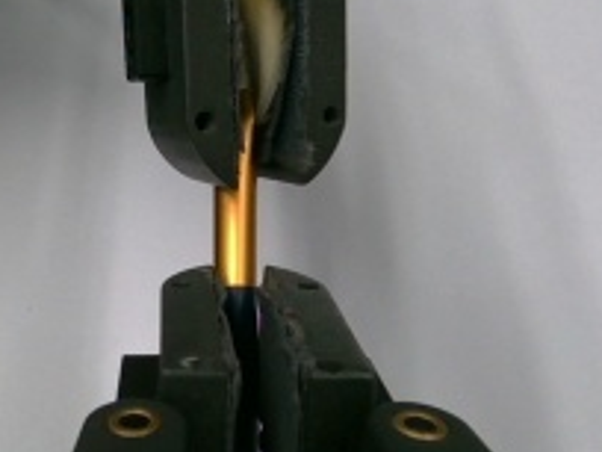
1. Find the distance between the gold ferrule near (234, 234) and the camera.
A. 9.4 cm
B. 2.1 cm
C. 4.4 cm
A.
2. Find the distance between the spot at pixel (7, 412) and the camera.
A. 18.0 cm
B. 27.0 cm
A.
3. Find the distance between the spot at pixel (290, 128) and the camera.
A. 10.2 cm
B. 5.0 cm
A.
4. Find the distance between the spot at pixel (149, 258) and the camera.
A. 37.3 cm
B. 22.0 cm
B.
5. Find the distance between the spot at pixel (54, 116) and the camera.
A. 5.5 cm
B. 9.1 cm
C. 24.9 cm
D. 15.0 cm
C.
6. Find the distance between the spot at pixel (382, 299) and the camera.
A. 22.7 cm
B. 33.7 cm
A.
